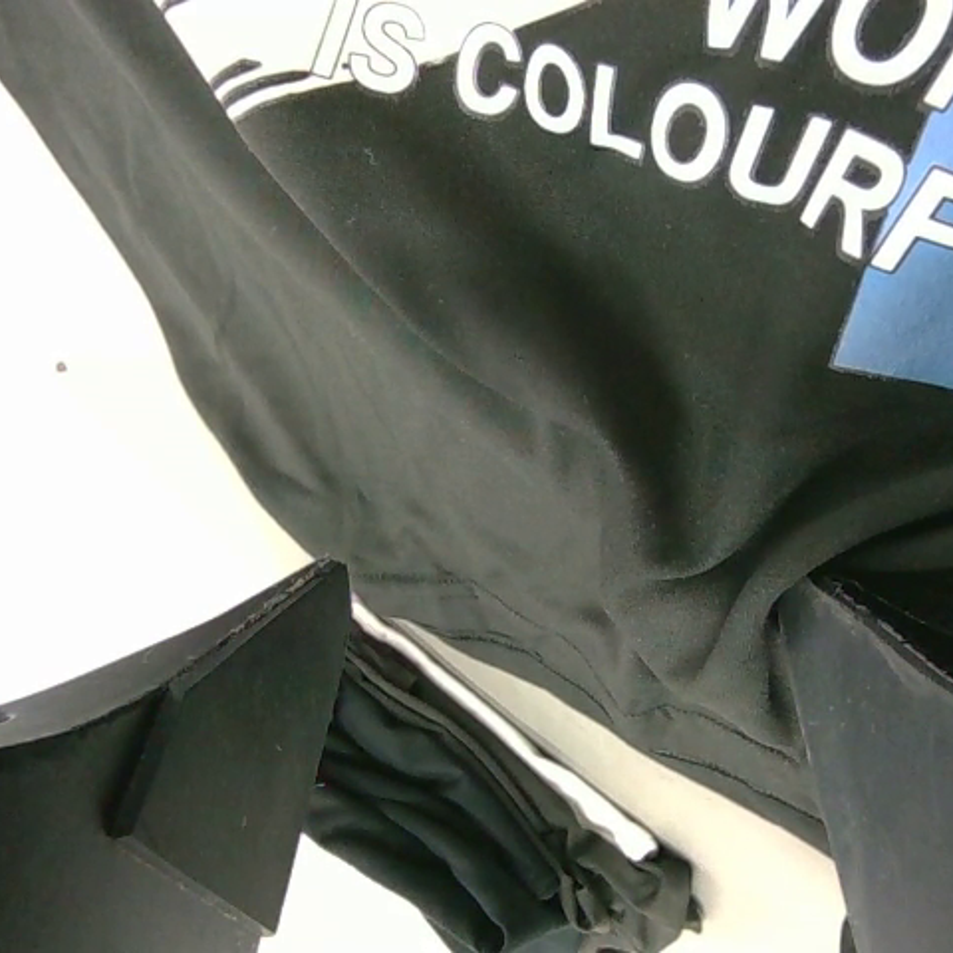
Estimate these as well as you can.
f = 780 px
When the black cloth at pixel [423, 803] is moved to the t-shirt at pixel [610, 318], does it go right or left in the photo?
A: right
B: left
A

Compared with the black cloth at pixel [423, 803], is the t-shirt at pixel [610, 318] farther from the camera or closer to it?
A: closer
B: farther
A

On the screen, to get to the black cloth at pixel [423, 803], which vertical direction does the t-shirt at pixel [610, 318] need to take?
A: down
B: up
A

